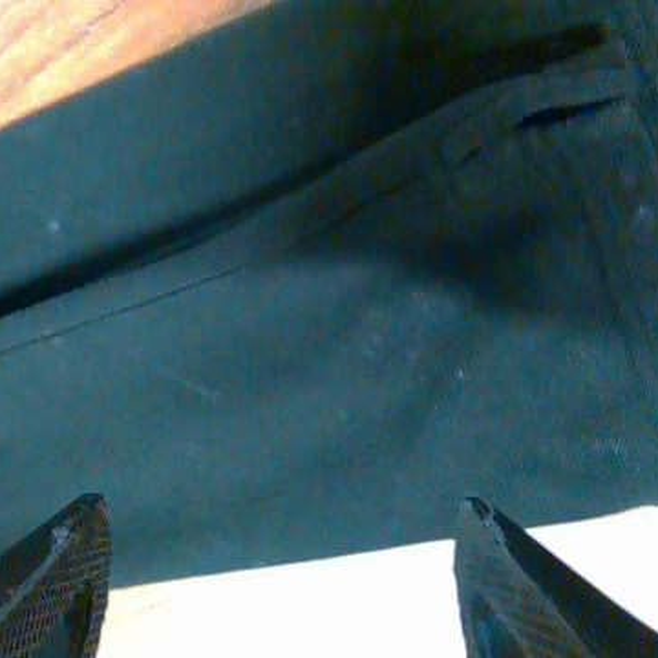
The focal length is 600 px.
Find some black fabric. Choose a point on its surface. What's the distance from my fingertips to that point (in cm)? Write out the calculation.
Where the fingertips would meet: at (282, 544), depth ~ 9.5 cm
Black fabric: at (318, 289), depth ~ 18.6 cm
Ahead = object depth - fingertip depth = 18.6 - 9.5 = 9.1 cm
Right of the fingertips ~ 1.1 cm
Down from the fingertips ~ -4.6 cm
Straight-line distance = sqrt(ahead**2 + right**2 + down**2) = sqrt(9.1**2 + 1.1**2 + (-4.6)**2) = 10.3 cm
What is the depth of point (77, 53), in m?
0.212
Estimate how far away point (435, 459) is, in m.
0.184
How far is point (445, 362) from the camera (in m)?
0.180
